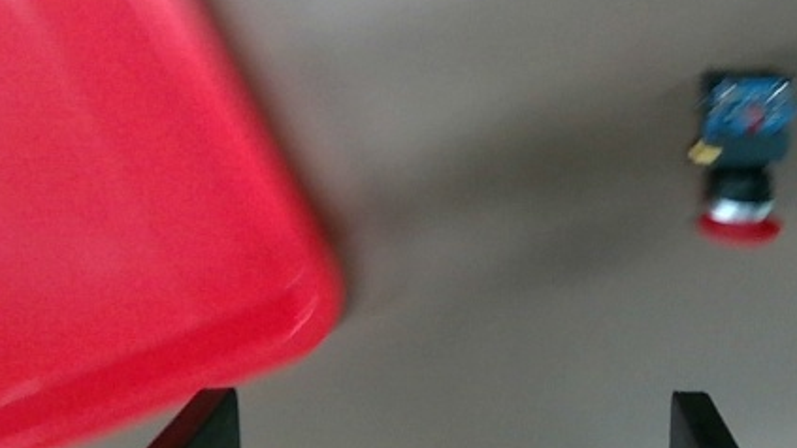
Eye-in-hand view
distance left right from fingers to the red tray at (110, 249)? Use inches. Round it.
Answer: left by 7 inches
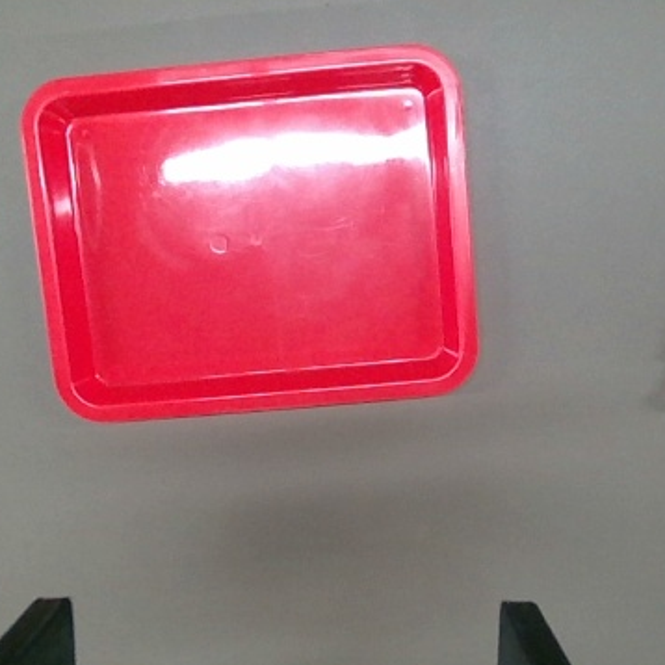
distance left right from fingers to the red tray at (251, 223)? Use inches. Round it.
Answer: left by 2 inches
